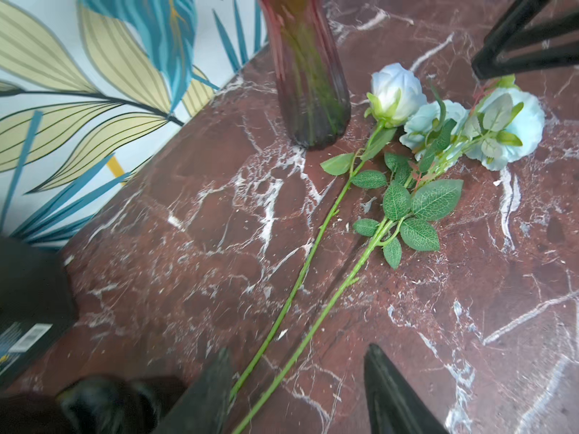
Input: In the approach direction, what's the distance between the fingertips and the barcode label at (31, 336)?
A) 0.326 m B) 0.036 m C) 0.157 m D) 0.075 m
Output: C) 0.157 m
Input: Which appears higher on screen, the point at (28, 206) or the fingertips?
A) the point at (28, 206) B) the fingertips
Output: A) the point at (28, 206)
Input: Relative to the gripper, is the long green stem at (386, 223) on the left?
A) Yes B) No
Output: B) No
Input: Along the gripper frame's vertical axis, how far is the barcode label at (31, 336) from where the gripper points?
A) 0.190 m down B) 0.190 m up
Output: A) 0.190 m down
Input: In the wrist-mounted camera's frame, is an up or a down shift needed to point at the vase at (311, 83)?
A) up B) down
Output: A) up
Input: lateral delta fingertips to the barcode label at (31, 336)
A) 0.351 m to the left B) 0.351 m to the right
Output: A) 0.351 m to the left
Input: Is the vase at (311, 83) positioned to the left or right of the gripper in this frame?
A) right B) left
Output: A) right
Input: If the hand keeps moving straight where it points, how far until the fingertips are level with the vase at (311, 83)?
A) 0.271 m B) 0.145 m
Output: A) 0.271 m
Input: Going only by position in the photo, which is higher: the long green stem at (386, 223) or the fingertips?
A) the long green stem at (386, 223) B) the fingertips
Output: A) the long green stem at (386, 223)
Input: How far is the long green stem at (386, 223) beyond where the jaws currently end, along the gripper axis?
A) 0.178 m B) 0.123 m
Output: A) 0.178 m
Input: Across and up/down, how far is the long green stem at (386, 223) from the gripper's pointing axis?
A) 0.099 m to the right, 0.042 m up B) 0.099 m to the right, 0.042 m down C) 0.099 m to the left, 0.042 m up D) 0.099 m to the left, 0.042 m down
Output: B) 0.099 m to the right, 0.042 m down
